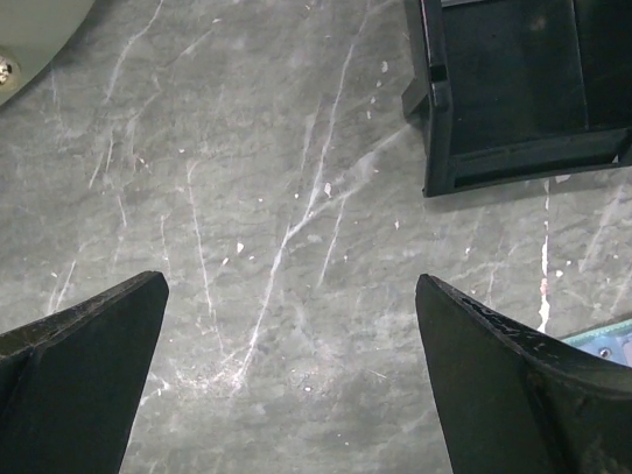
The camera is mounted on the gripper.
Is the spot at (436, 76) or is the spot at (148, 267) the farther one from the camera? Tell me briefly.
Probably the spot at (148, 267).
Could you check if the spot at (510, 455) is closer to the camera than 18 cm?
yes
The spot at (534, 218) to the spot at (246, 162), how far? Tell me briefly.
Around 18 cm, point to point.
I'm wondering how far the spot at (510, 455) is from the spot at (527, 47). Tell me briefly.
roughly 26 cm
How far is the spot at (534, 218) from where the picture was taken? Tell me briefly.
Approximately 28 cm.
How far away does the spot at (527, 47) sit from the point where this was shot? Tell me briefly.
Somewhere near 27 cm.
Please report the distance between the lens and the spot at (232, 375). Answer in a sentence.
Its depth is about 30 cm.
